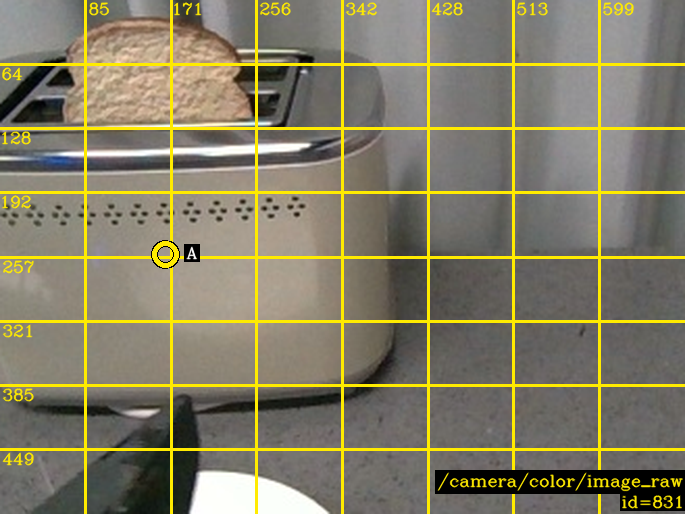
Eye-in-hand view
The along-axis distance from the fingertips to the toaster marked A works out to 0.301 m.
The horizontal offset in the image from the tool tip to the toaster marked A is 0.153 m left.
